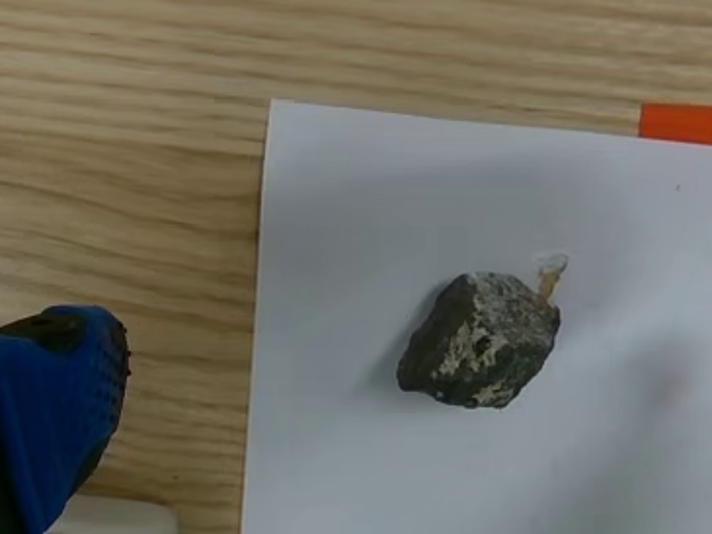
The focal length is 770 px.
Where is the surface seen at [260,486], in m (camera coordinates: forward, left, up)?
(0.146, 0.019, -0.043)

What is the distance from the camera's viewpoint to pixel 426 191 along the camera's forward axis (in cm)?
13.2

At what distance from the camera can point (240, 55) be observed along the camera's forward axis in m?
0.13

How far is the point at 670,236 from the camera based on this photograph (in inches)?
5.23

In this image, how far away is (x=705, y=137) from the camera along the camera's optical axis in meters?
0.13

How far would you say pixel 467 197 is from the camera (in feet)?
0.43

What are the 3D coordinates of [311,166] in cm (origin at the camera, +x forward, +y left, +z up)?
(13.2, 0.8, 1.7)

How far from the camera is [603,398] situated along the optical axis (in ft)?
0.46

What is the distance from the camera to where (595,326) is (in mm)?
137

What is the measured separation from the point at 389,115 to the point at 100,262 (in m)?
0.06

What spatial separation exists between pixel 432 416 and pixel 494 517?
0.03m

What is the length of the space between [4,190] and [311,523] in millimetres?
84

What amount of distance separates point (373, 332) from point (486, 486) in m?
0.04

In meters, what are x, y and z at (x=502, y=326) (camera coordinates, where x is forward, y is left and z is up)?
(0.118, -0.023, -0.009)

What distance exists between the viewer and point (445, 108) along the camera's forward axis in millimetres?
129

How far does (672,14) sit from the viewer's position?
0.12 metres

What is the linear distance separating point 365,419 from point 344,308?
0.87 inches
